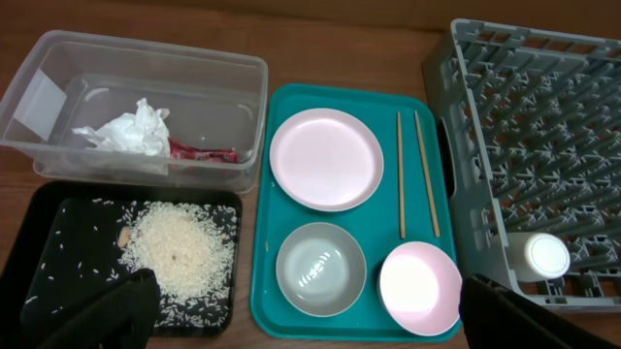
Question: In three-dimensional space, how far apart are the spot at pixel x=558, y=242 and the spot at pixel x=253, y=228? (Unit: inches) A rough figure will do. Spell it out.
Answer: sixteen inches

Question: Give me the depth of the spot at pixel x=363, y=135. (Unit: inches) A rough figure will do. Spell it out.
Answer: twenty-one inches

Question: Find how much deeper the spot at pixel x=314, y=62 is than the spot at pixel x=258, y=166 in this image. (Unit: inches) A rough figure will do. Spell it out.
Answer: four inches

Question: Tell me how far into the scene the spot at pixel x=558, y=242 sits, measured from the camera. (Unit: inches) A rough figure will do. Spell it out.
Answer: sixteen inches

